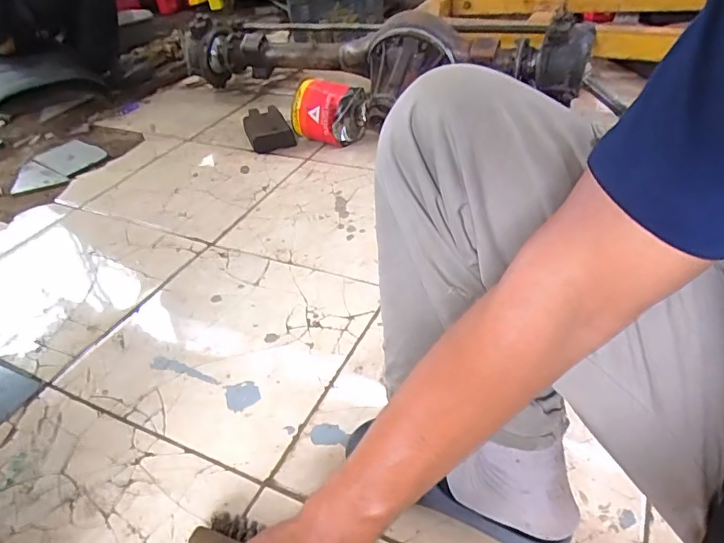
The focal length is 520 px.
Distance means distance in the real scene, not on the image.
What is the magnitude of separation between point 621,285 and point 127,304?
2.835 ft

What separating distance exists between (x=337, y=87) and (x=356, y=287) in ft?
2.171

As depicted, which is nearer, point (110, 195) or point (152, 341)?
point (152, 341)

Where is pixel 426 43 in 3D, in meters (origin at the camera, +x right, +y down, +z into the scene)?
(0.164, -0.584, 1.344)

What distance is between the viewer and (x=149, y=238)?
1.074 m

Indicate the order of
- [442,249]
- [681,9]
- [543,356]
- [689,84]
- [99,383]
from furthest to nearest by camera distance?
[681,9] > [99,383] > [442,249] > [543,356] > [689,84]

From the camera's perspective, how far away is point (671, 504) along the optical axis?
378mm

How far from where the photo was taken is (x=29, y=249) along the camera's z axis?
3.392 ft

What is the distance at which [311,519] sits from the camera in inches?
14.44

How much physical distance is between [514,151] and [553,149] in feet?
0.084

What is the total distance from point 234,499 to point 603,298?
20.13 inches

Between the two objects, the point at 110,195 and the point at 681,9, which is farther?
the point at 681,9

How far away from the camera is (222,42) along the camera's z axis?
62.47 inches

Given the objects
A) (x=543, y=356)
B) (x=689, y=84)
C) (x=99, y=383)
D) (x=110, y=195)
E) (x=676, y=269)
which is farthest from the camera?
(x=110, y=195)

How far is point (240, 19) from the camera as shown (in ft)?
7.014

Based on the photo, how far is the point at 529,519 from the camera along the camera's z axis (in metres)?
0.528

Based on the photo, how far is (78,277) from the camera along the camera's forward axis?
0.943 m

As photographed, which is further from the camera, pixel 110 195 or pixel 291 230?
pixel 110 195

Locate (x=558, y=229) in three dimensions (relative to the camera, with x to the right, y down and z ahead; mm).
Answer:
(105, -23, 284)

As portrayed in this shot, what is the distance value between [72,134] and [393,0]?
1779 millimetres

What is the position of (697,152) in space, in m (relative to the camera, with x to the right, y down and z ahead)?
(0.146, -0.052, 0.234)

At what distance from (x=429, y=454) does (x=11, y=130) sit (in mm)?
1653

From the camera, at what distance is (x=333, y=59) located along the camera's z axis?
1550 mm
